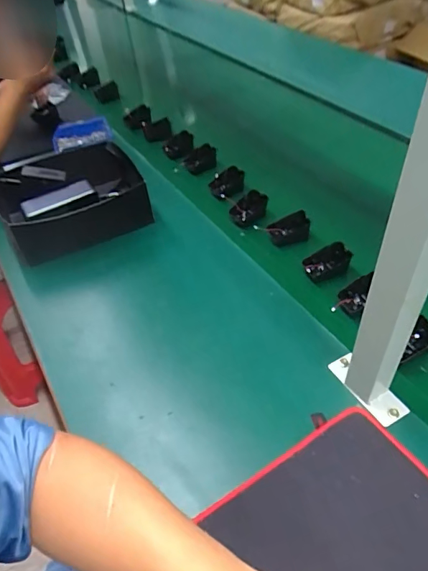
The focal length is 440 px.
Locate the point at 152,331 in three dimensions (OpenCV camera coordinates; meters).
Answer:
(-0.087, 0.065, 0.620)

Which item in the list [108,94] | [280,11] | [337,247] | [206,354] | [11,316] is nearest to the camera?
[206,354]

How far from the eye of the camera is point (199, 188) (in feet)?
2.686

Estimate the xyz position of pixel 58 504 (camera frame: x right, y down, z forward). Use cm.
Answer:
(-12.2, 17.1, 34.0)

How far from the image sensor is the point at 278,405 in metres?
0.520

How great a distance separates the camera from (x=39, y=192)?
0.723m

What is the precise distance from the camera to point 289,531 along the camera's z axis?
0.429 metres

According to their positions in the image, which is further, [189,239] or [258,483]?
[189,239]

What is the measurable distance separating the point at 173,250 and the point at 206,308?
131 mm

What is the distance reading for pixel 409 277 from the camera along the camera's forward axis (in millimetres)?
373

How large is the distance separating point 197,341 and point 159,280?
139 mm

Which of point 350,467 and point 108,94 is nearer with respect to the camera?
point 350,467

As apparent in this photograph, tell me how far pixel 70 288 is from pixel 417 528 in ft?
1.822

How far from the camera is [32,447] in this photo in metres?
0.359

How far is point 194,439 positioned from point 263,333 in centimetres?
18.8

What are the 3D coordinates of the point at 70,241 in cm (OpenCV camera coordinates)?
(-23.4, -7.0, 71.8)

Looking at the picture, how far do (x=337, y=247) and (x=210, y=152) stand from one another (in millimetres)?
368

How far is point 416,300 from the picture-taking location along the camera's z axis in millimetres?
400

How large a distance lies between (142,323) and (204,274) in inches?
5.21

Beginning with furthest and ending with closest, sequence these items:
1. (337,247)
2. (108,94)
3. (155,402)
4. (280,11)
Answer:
(280,11)
(108,94)
(337,247)
(155,402)

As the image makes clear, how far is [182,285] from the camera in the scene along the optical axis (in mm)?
690

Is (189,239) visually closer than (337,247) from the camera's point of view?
No

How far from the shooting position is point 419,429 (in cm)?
48.2
